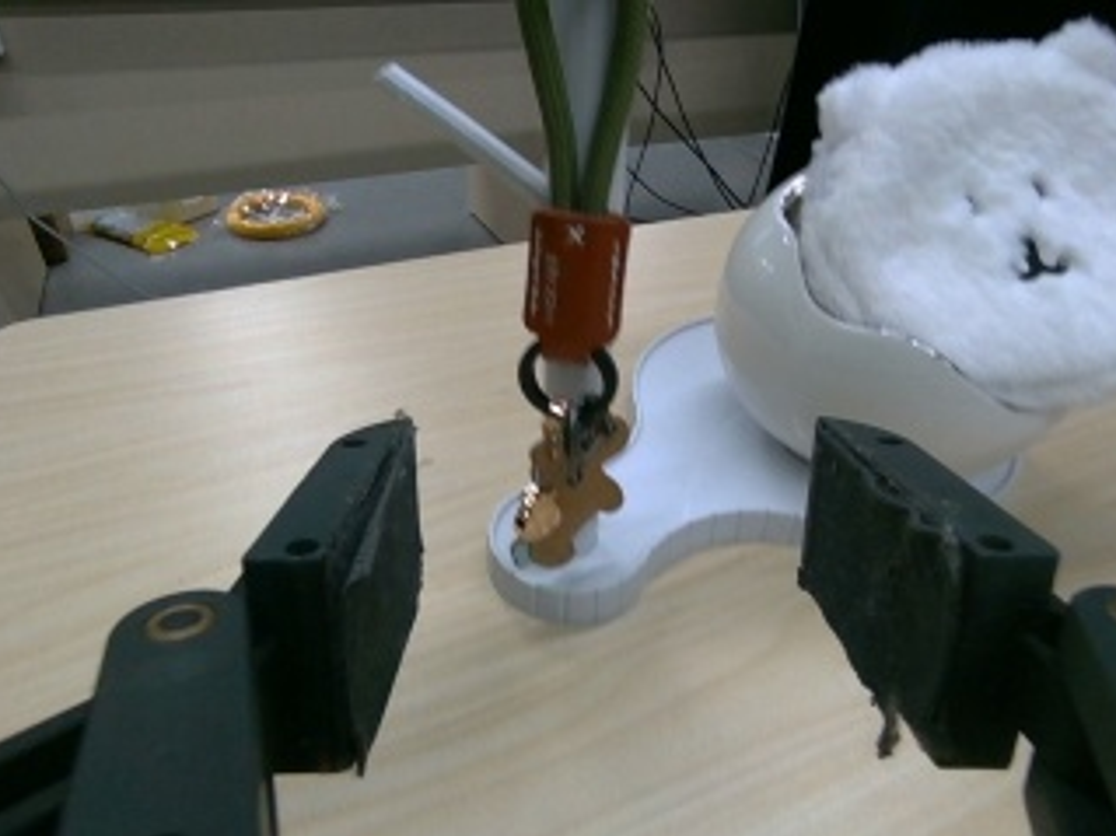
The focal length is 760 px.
Q: With the white stand at column 711, row 480 as the destination, does the orange tag at column 578, row 243 travel closer to the camera or farther from the camera?
A: farther
Q: Which horizontal direction must the fluffy white plush at column 1012, row 229 itself travel to be centred in the picture?
A: left
Q: To get the orange tag at column 578, row 243 over to the fluffy white plush at column 1012, row 229, would it have to go right or left in the image?
A: right
Q: Fingers open to 0.01 meters. Is the orange tag at column 578, row 243 narrow enough for them?
A: no
Q: In image coordinates, is the fluffy white plush at column 1012, row 229 located right or left of the white stand at column 711, row 480?
A: right
Q: As the frame is displayed, does the fluffy white plush at column 1012, row 229 sit down or up from the white stand at column 711, row 480?
A: up
Q: For reaching the orange tag at column 578, row 243, does the white stand at column 711, row 480 go up or down in the picture?
A: up
